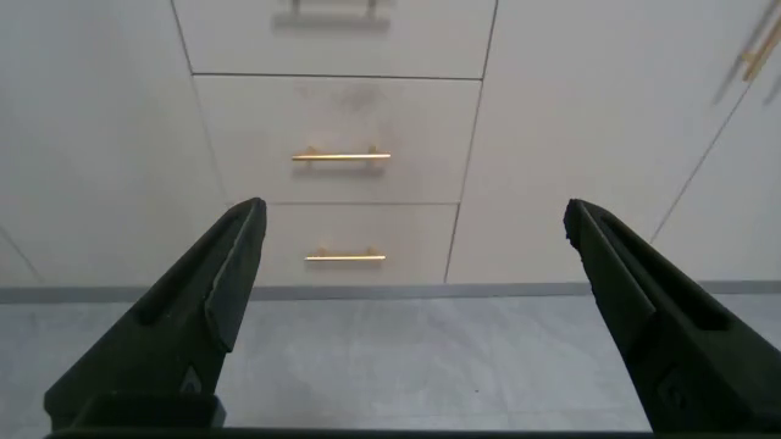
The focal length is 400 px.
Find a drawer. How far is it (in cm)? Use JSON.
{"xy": [272, 116], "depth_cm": 60.6}
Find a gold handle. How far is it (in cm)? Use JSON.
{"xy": [321, 256], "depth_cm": 82.3}
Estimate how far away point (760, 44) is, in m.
0.578
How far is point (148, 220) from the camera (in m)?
0.741
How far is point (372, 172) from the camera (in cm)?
68.9
